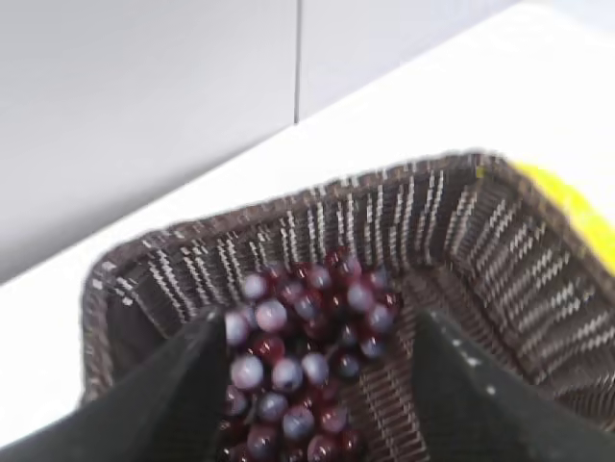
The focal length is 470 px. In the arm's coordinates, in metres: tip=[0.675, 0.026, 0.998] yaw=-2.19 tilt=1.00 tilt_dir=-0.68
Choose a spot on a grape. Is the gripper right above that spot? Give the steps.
Grape: pixel (307, 356)
Spot straight below the gripper: below the image
Gap right in the image ≈ 0.019 m
Gap up in the image ≈ 0.077 m
Image right, in the arm's axes = (cos(yaw), sin(yaw)) = (cos(-2.19), sin(-2.19)) = (-0.580, -0.814)
Image up, in the arm's axes = (-sin(yaw), cos(yaw)) = (0.814, -0.580)
Move = gap right × image right + gap up × image up = 0.019 × (-0.580, -0.814) + 0.077 × (0.814, -0.580) = (0.052, -0.060) m
New position = tip + move = (0.675, 0.026) + (0.052, -0.060) = (0.727, -0.034) m
Length of the move = √(0.052² + (-0.060)²) = 0.079 m
Lined up (within 0.02 m)? 0.079 ≥ 0.02, so no
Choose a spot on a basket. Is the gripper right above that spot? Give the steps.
Basket: pixel (405, 212)
Spot straight below the gripper: below the image
Gap right in the image ≈ 0.087 m
Gap up in the image ≈ 0.176 m
Image right, in the arm's axes = (cos(yaw), sin(yaw)) = (cos(-2.19), sin(-2.19)) = (-0.580, -0.814)
Image up, in the arm's axes = (-sin(yaw), cos(yaw)) = (0.814, -0.580)
Move = gap right × image right + gap up × image up = 0.087 × (-0.580, -0.814) + 0.176 × (0.814, -0.580) = (0.093, -0.173) m
New position = tip + move = (0.675, 0.026) + (0.093, -0.173) = (0.768, -0.147) m
Length of the move = √(0.093² + (-0.173)²) = 0.196 m
Lined up (within 0.02 m)? 0.196 ≥ 0.02, so no
